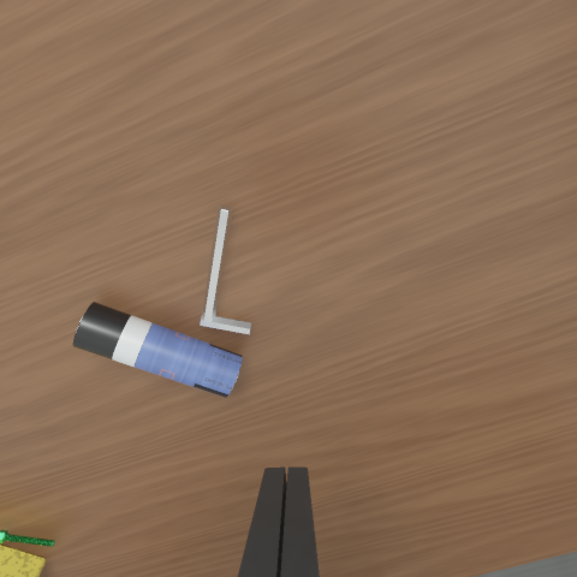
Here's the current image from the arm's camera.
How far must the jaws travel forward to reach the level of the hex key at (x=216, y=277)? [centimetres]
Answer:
Around 9.7 cm forward.
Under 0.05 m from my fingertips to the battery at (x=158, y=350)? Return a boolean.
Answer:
false
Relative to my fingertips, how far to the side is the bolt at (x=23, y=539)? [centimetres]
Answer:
Estimate: 17.2 cm left.
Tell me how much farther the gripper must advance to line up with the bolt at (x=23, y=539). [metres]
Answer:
0.077 m ahead.
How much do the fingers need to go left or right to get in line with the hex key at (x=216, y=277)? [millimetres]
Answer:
Approximately 35 mm left.
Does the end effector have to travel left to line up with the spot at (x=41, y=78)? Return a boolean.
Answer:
true
